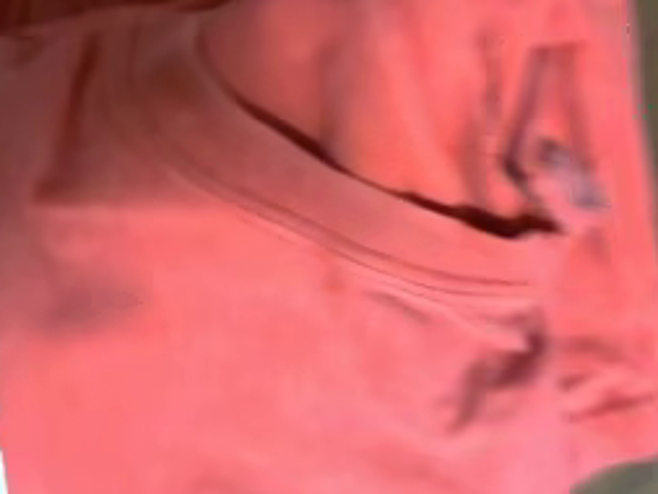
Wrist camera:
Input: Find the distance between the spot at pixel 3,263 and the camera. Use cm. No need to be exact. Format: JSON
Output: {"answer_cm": 17}
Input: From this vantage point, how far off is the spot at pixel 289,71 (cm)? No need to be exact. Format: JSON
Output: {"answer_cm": 19}
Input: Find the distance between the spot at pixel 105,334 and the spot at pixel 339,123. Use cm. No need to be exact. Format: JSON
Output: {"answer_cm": 7}
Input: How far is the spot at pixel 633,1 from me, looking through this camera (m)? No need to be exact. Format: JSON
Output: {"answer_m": 0.28}
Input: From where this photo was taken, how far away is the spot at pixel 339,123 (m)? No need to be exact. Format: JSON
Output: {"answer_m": 0.19}
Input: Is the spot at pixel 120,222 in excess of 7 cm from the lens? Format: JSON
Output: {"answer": true}
